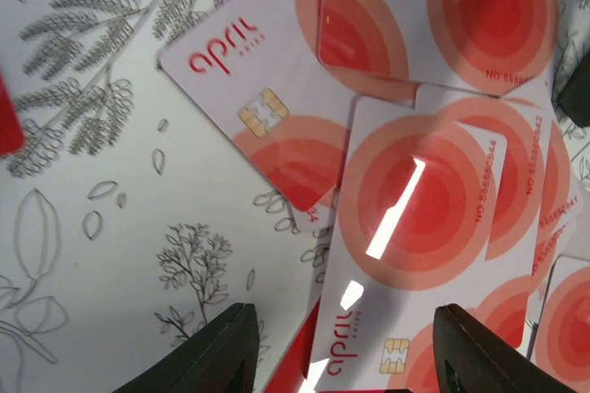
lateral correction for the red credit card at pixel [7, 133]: Left.
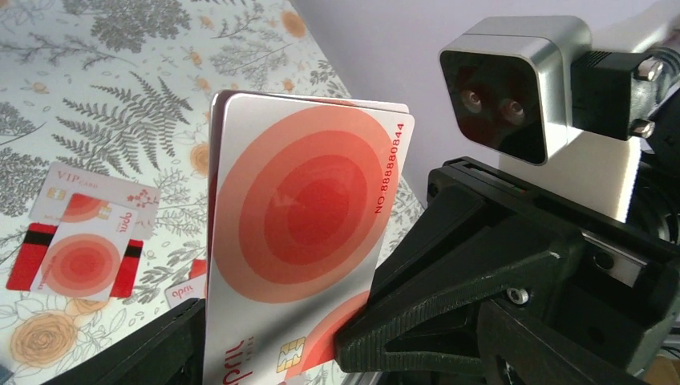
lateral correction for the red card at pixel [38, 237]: Left.
